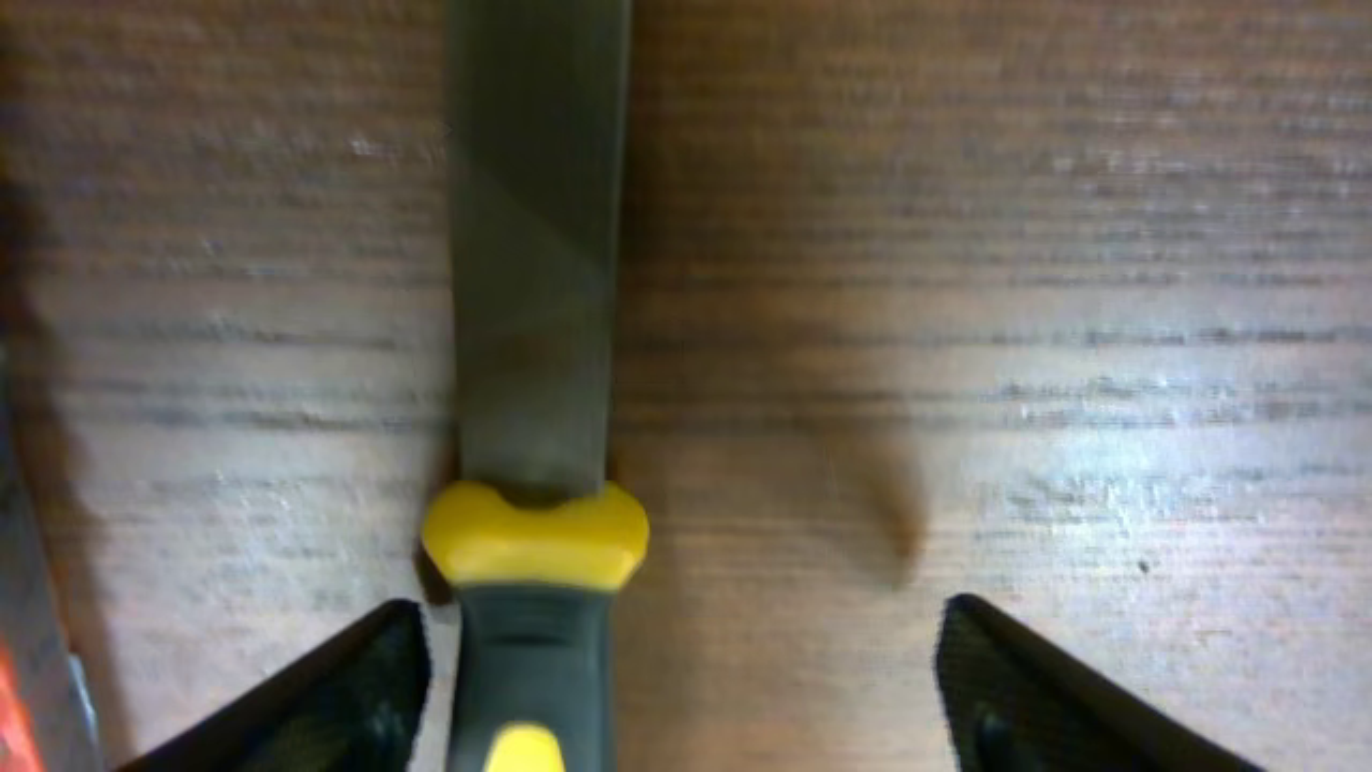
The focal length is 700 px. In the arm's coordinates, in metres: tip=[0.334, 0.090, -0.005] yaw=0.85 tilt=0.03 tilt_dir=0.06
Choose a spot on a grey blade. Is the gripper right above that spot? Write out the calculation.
Grey blade: pixel (537, 50)
Going straight down, the gripper lands at: (681, 601)
Gap right in the picture ≈ -0.014 m
Gap up in the picture ≈ 0.072 m
Picture right, in the arm's axes = (cos(yaw), sin(yaw)) = (cos(0.85), sin(0.85)) = (0.660, 0.751)
Picture up, in the arm's axes = (-sin(yaw), cos(yaw)) = (-0.751, 0.660)
Move = gap right × picture right + gap up × picture up = -0.014 × (0.660, 0.751) + 0.072 × (-0.751, 0.660) = (-0.063, 0.037) m
Target = tip + move = (0.334, 0.090) + (-0.063, 0.037) = (0.271, 0.127) m
Length of the move = √((-0.063)² + 0.037²) = 0.073 m
Lined up (within 0.02 m)? 0.073 ≥ 0.02, so no
